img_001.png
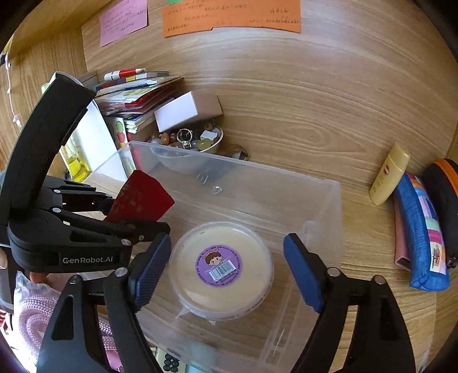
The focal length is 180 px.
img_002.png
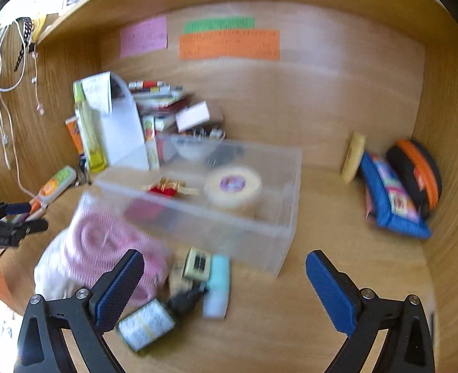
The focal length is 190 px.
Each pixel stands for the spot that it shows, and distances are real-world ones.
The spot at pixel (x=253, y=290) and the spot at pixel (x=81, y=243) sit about 175 millimeters from each other.
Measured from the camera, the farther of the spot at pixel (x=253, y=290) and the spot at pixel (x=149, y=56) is the spot at pixel (x=149, y=56).
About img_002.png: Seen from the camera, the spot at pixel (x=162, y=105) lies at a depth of 311 millimeters.
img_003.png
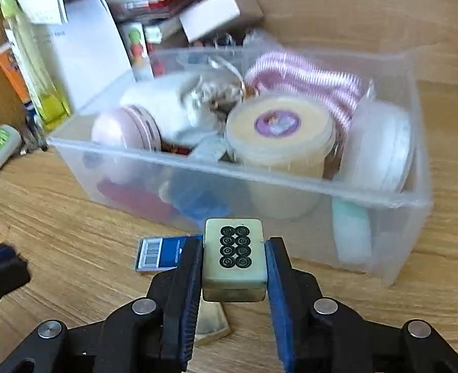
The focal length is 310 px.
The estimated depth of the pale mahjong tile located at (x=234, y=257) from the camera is 118 millimeters.
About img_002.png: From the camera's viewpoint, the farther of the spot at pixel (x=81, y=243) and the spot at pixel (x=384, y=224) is the spot at pixel (x=384, y=224).
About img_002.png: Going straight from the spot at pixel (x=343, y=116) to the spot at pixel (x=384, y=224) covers 225 millimeters.
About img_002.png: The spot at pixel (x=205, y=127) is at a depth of 375 millimeters.
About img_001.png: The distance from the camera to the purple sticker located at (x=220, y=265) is 104 millimeters.
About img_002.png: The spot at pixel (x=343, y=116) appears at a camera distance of 322 millimeters.
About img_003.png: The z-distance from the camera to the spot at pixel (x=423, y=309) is 150 millimeters.
